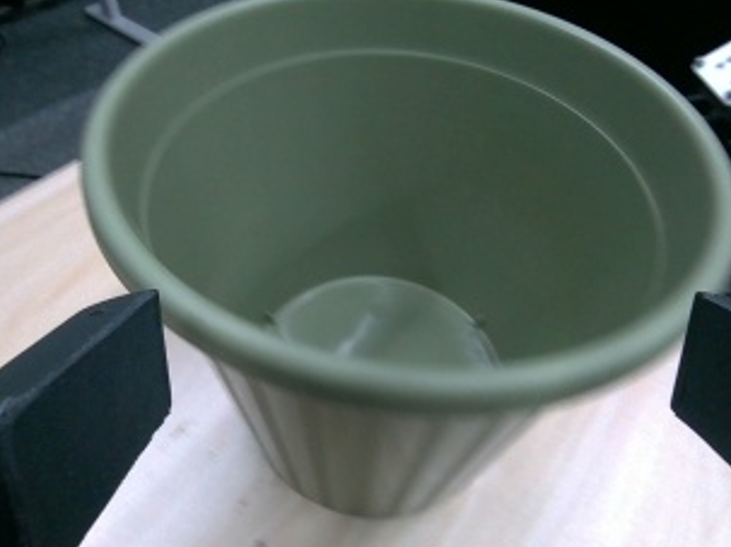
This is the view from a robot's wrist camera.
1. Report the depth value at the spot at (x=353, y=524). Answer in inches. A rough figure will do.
about 11 inches
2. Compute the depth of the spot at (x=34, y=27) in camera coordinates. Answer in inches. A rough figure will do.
about 75 inches
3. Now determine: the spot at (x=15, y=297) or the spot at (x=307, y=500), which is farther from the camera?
the spot at (x=15, y=297)
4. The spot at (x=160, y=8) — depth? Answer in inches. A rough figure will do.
about 81 inches
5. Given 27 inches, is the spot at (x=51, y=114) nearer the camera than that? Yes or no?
no
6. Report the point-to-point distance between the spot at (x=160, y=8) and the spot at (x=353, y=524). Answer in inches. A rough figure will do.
about 89 inches
